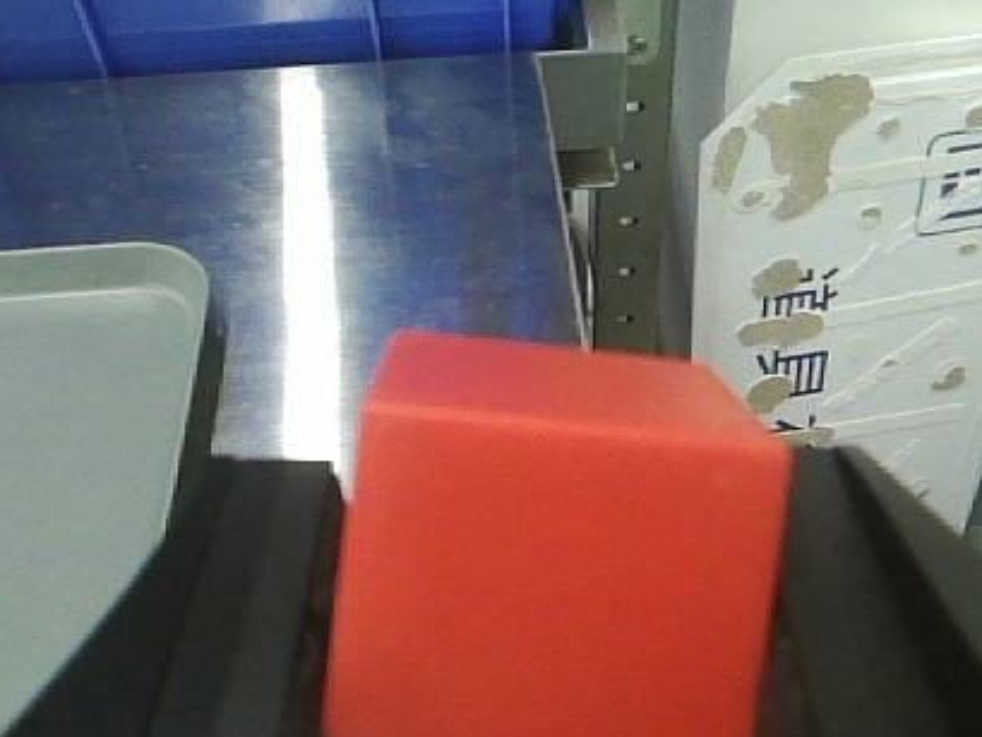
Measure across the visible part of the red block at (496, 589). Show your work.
Real size ≈ 3.2 cm
Opposite edges: (339, 572), (769, 619)
Size in the image = √((769 - 339)² + (619 - 572)²) = 433 px
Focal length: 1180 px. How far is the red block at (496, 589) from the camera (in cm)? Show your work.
Distance from the camera = focal length · real size / size in the image = 1180 · 3.2 / 433 = 8.7 cm
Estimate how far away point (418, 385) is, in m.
0.09
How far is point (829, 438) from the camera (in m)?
1.13
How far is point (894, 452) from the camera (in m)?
1.16
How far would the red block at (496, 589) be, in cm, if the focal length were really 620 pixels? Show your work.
Distance from the camera = focal length · real size / size in the image = 620 · 3.2 / 433 = 4.6 cm
